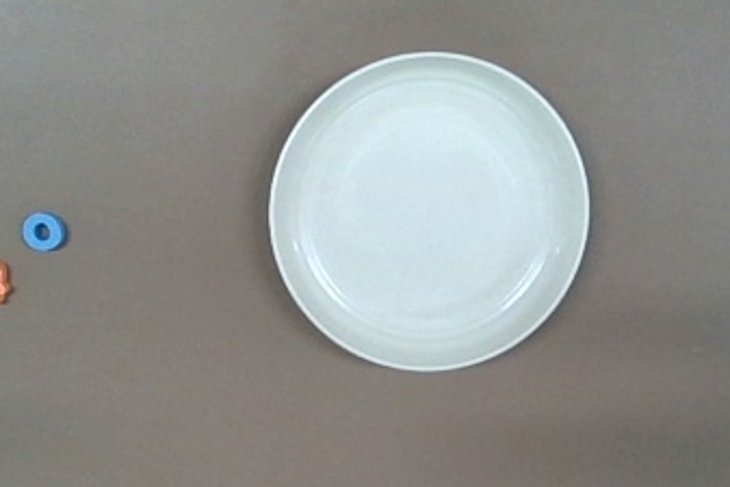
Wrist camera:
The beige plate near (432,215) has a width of 20.1 cm.
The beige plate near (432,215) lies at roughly 54.4 cm from the camera.
